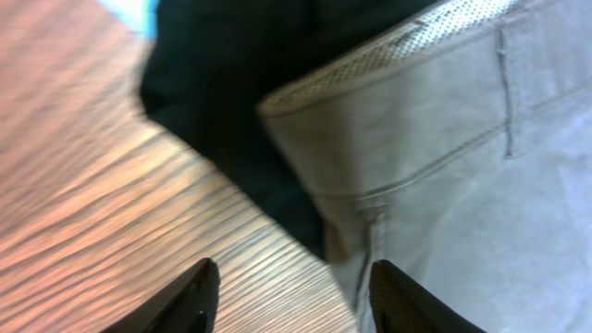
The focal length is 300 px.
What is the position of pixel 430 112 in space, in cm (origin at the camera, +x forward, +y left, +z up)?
(14.2, -6.5, 2.5)

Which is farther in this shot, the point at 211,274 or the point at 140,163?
the point at 140,163

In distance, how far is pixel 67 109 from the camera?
0.417 feet

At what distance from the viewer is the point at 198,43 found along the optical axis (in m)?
0.12

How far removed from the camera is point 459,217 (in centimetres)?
17.1

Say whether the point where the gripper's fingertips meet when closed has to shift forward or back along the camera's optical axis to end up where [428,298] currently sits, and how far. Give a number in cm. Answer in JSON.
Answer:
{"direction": "back", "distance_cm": 2.8}

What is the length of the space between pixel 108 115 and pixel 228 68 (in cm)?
5.7

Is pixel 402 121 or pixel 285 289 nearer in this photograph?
pixel 402 121

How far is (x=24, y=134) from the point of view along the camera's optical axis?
0.422 feet

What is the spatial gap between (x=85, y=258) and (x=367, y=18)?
0.583 ft

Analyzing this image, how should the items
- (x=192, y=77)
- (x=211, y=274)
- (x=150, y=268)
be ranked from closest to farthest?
1. (x=211, y=274)
2. (x=192, y=77)
3. (x=150, y=268)

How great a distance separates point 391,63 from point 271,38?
0.170ft

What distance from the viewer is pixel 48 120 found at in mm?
128

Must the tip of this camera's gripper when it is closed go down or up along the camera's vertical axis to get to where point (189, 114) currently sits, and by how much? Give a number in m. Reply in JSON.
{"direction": "up", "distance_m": 0.057}

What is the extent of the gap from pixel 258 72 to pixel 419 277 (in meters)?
0.15

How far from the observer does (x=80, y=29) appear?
0.385ft

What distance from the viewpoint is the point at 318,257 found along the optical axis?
168 millimetres

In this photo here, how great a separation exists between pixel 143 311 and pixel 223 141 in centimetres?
8.4

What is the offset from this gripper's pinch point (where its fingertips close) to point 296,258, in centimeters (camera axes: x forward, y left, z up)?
(7.2, -0.2, -1.7)

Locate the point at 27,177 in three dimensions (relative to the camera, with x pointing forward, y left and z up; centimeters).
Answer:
(13.5, 12.1, -0.5)

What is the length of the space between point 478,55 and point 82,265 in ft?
0.72

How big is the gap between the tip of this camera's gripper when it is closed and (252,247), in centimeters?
7.0

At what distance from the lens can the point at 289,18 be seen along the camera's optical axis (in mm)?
120

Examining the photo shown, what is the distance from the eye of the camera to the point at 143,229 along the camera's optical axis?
151 millimetres

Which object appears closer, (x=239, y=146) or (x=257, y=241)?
(x=239, y=146)

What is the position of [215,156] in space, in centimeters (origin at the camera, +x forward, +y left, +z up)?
(13.8, 3.5, 0.4)

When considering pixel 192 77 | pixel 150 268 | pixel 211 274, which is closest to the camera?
pixel 211 274
